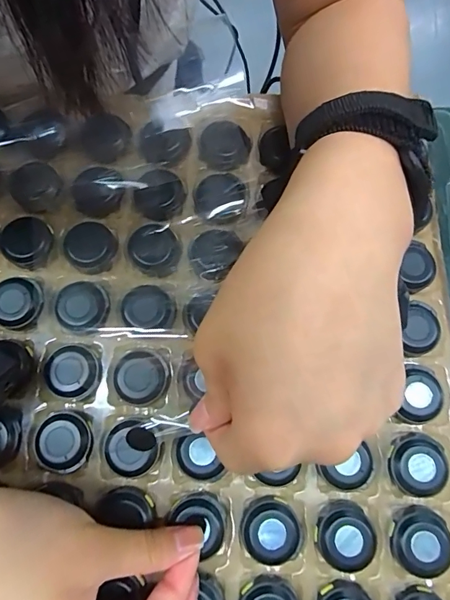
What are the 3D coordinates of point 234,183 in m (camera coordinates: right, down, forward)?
(0.006, -0.070, 0.247)

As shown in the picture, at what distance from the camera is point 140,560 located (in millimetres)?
173

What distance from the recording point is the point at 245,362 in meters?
0.13

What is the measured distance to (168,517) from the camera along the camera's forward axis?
0.21 m

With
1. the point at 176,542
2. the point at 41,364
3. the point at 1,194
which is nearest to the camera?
the point at 176,542

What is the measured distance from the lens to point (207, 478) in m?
0.21

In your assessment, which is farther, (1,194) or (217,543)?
(1,194)

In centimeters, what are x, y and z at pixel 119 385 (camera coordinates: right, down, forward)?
(-5.6, 4.6, 22.1)

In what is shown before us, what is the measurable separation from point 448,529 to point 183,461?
13.8 centimetres

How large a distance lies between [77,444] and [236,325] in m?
0.13

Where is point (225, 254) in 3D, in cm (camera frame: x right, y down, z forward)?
(0.0, -2.6, 23.7)

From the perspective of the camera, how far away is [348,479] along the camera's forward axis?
0.21 m

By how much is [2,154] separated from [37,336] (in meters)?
0.12

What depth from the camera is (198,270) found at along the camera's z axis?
23.6 centimetres

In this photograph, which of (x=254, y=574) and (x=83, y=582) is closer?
(x=83, y=582)

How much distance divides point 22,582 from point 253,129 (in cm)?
25.2

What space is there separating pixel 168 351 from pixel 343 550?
13.2 centimetres

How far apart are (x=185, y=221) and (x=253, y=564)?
0.606 feet

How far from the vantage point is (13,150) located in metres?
0.25

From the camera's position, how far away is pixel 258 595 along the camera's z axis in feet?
0.66

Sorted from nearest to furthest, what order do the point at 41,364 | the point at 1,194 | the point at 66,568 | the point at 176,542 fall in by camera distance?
1. the point at 66,568
2. the point at 176,542
3. the point at 41,364
4. the point at 1,194

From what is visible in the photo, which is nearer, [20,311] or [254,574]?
[254,574]

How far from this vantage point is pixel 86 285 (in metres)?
0.23
